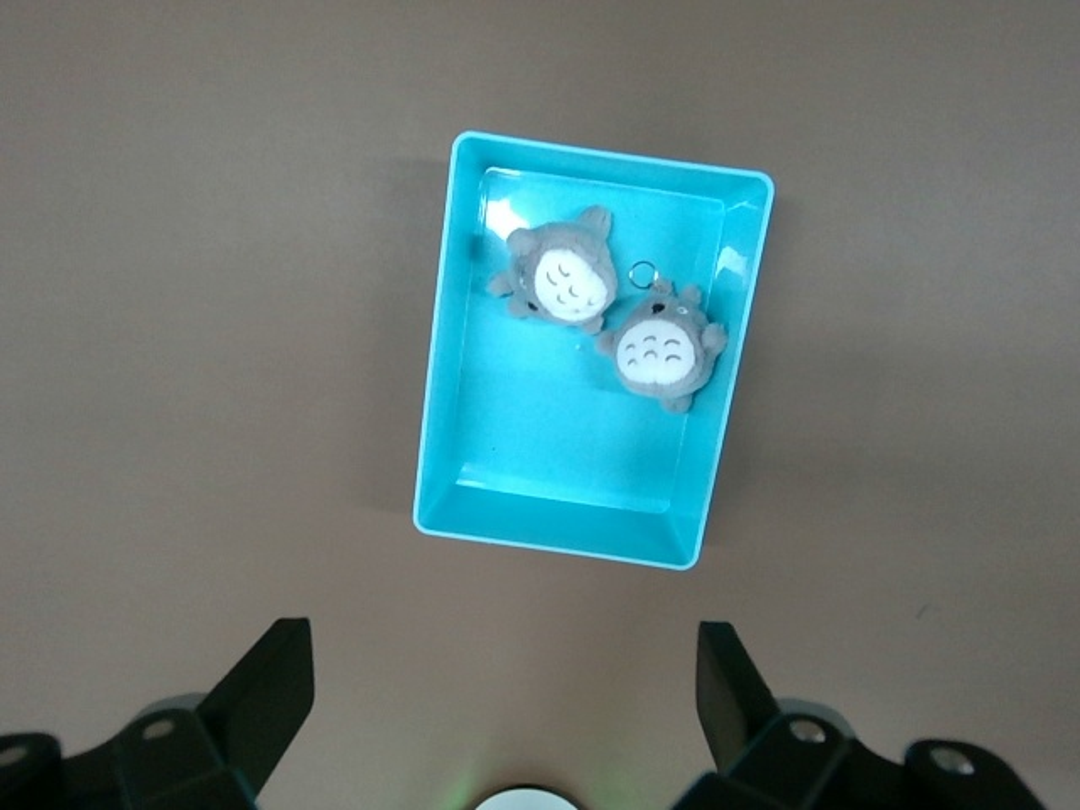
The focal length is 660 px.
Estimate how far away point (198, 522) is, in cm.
66.7
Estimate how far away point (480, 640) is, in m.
0.687
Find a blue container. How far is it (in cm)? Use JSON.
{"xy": [557, 529], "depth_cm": 59.0}
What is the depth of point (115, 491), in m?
0.662
